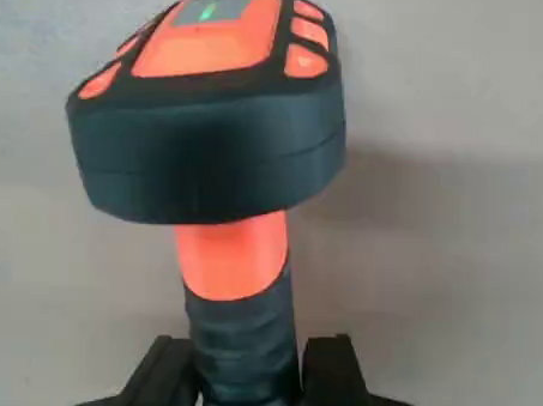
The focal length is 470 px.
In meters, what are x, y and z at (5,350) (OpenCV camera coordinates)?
(-0.123, 0.069, 0.215)

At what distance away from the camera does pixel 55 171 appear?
197 mm

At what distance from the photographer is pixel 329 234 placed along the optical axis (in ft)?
0.640

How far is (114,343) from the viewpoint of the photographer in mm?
211

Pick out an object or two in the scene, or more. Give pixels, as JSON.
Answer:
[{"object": "barcode scanner", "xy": [213, 108]}]

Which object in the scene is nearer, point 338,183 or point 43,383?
point 338,183

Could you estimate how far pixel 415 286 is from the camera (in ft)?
0.648

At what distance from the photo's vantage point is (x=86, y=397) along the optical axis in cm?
21.8

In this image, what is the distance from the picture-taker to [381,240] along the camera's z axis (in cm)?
19.4

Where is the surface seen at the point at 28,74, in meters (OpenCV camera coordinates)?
(-0.098, -0.052, 0.190)

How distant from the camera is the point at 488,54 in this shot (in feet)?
0.580

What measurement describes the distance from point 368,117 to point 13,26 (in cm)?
14.6

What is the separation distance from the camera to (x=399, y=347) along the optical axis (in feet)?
0.668

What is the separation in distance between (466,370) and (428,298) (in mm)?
40

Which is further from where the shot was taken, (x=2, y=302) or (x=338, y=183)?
(x=2, y=302)

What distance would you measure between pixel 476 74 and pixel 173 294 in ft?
0.507

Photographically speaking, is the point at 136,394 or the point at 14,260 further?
the point at 14,260

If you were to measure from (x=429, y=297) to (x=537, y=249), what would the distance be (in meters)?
0.049
